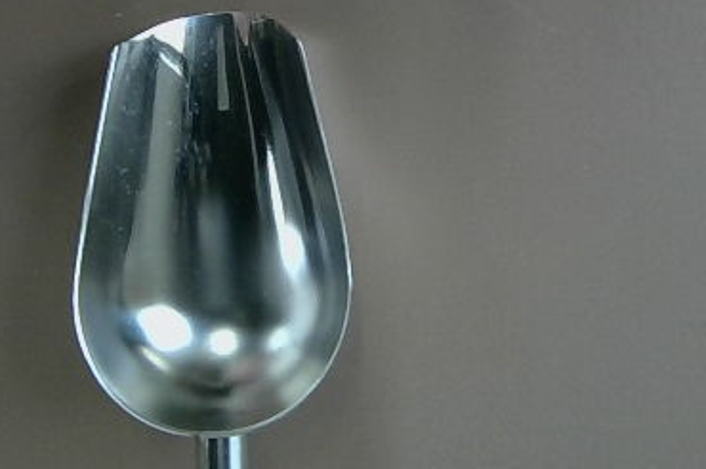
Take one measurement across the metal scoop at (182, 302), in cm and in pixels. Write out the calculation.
Real span: about 9.6 cm
Edges: (75, 302), (348, 302)
Span in pixels = 348 - 75 = 273 px
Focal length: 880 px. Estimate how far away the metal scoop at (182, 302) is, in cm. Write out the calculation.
Depth = focal length * real span / span in pixels = 880 * 9.6 / 273 = 30.9 cm
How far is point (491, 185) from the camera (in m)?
0.329
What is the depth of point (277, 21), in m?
0.316
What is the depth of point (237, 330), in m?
0.318
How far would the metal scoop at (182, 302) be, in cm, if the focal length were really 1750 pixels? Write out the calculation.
Depth = focal length * real span / span in pixels = 1750 * 9.6 / 273 = 61.5 cm
